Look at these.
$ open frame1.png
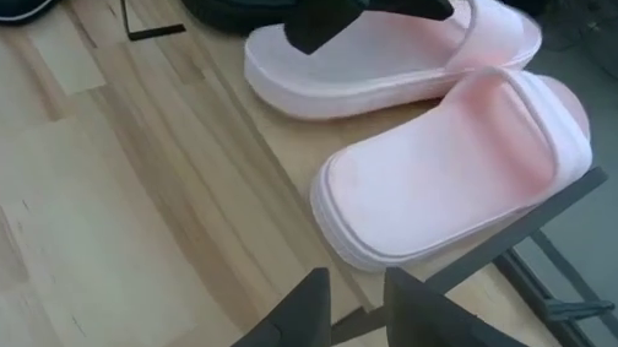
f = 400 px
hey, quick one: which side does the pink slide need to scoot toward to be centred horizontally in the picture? Left.
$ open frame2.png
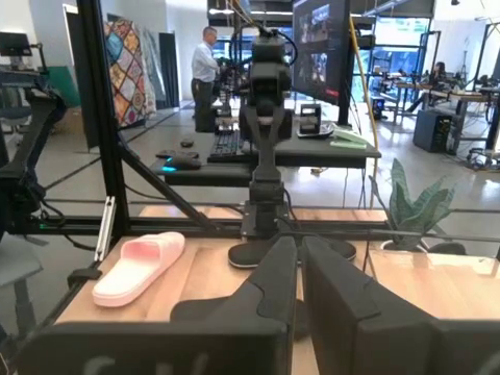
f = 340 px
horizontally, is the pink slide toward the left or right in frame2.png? Left.
